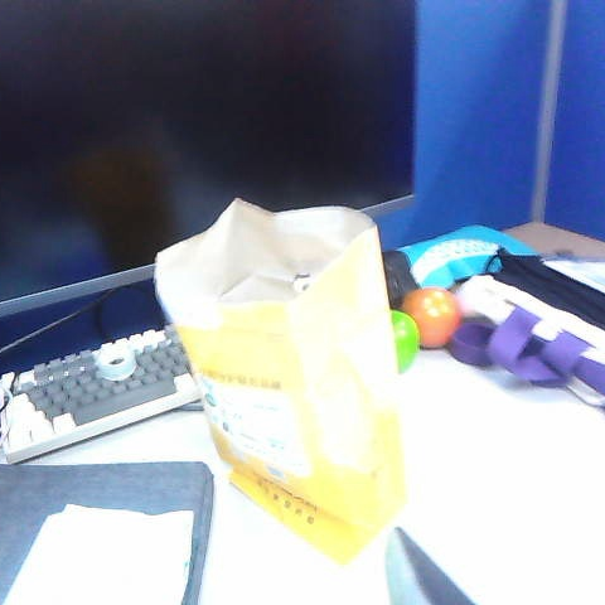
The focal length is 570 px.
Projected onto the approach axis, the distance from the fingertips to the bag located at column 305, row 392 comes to 23.4 centimetres.
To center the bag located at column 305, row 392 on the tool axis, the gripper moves 5.4 centimetres right and 15.2 centimetres down.
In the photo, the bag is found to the right of the gripper.
